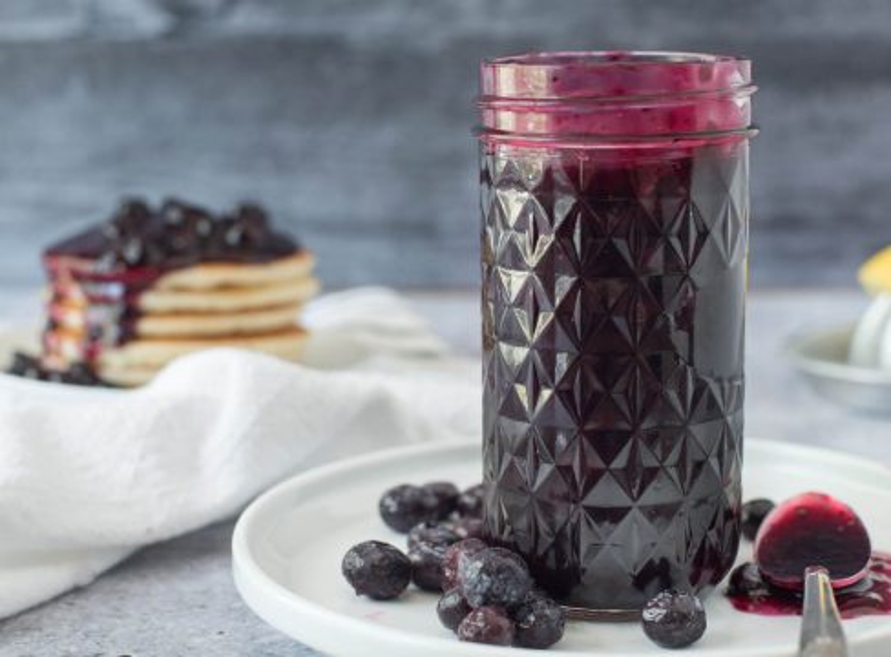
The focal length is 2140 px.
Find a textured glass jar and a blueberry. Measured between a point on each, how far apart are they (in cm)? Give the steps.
Textured glass jar: pixel (612, 316), depth ≈ 49.9 cm
Blueberry: pixel (493, 579), depth ≈ 49.7 cm
Gap across the image ≈ 6.7 cm
Depth gap = 49.9 - 49.7 = 0.2 cm
Straight-line distance = √(gap across the image² + depth gap²) = √(6.7² + 0.2²) = 6.7 cm
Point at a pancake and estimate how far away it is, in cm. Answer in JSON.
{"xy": [172, 291], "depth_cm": 82.6}
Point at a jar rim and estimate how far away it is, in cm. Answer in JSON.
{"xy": [610, 75], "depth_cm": 48.3}
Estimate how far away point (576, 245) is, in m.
0.50
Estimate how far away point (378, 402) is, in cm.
69.2
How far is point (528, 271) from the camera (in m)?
0.51
